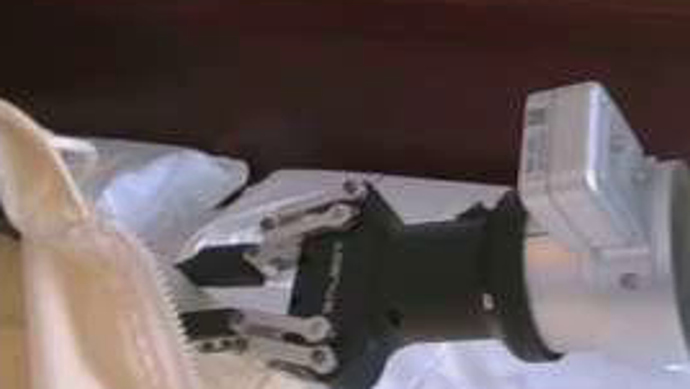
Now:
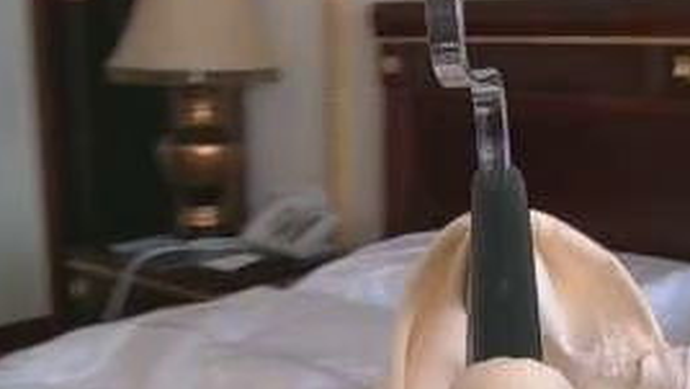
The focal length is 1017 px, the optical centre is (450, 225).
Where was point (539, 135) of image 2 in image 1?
[12, 11]
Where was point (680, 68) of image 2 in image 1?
out of view
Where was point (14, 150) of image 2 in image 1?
out of view
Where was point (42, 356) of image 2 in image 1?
out of view
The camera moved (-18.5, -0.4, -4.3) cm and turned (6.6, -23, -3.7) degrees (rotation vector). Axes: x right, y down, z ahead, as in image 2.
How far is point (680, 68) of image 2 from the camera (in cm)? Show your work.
Same point in image 1: out of view, so can't triangulate
Depth by eye: about 197.1 cm
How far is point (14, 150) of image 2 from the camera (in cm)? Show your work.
Same point in image 1: out of view, so can't triangulate
Depth by eye: about 362.6 cm
